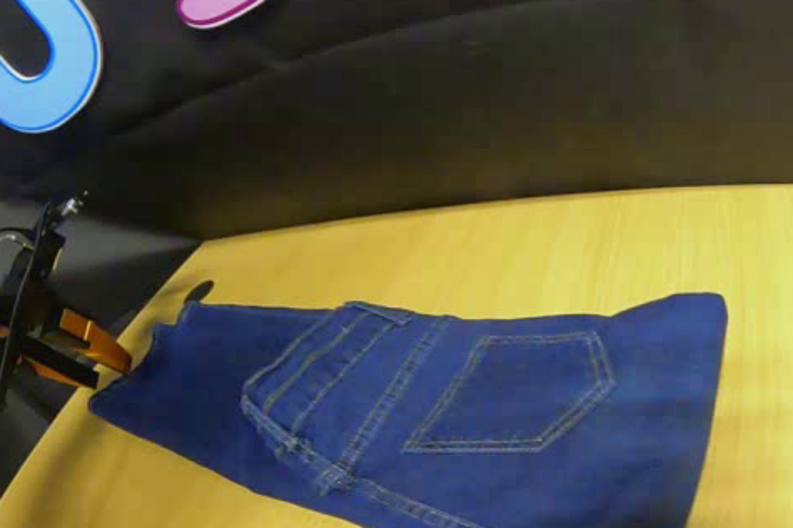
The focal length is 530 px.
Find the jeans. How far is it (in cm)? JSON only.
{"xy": [496, 436], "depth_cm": 32.4}
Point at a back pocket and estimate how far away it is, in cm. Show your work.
Pixel: (535, 378)
Edge pixels: (442, 397), (610, 388)
Span in pixels = √((610 - 442)² + (397 - 388)²) = 168 px
Physical span ≈ 11.3 cm
Distance = focal length · physical span / span in pixels = 530 · 11.3 / 168 = 35.6 cm
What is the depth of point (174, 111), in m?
0.504
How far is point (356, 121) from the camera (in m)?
0.493
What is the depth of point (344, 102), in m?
0.468
